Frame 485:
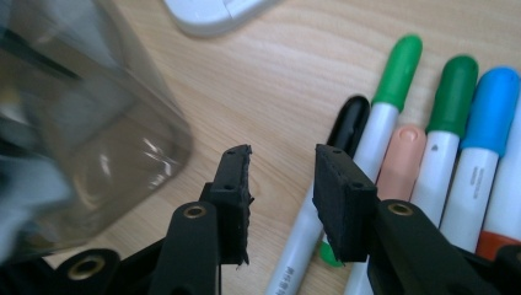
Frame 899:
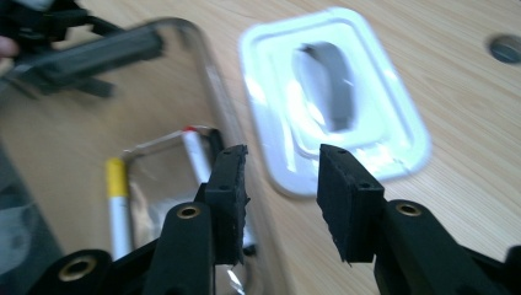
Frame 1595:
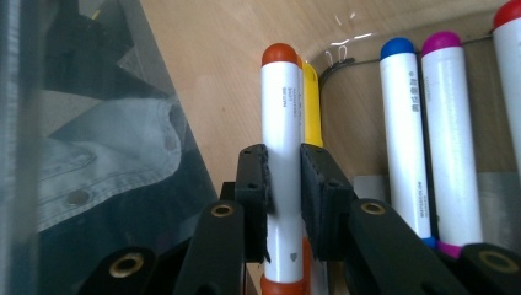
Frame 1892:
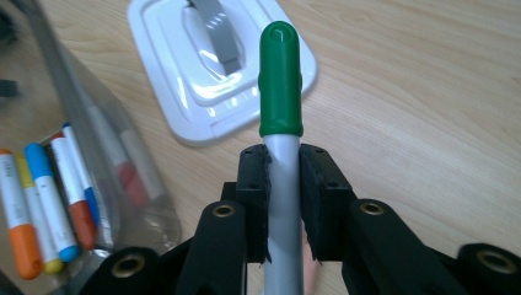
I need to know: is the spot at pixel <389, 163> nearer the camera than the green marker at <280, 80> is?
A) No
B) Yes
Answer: A)
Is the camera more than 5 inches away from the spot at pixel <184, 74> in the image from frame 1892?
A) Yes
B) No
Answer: A)
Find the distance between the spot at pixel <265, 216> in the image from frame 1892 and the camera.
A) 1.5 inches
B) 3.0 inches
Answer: B)
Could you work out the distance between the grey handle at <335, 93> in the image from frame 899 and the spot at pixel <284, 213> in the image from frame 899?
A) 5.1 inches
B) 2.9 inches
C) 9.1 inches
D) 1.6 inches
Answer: A)
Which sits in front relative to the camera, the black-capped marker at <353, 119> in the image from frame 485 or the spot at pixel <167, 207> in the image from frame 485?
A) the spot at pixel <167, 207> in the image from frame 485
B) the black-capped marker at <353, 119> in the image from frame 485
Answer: B)
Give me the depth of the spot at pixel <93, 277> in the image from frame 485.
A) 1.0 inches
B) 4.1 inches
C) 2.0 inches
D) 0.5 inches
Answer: C)
